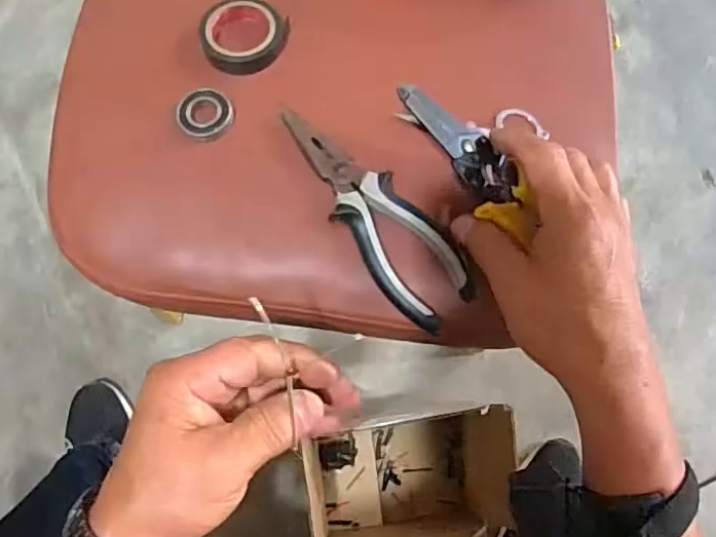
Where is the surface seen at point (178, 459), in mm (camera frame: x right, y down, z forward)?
(-79, 84, 263)

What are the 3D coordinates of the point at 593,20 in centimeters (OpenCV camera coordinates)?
(17.8, -18.7, 42.1)

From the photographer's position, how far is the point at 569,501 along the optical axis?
31.3 cm

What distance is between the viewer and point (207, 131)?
377 mm

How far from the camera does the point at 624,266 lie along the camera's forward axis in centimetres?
30.6

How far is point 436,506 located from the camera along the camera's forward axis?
0.774 meters

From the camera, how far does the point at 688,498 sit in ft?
0.915

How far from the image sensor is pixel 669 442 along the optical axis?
287 mm

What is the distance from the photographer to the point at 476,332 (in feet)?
1.172

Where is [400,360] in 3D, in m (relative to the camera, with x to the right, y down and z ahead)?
(0.057, 0.120, 0.823)

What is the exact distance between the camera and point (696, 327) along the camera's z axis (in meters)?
0.847

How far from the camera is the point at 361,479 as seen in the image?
776 mm
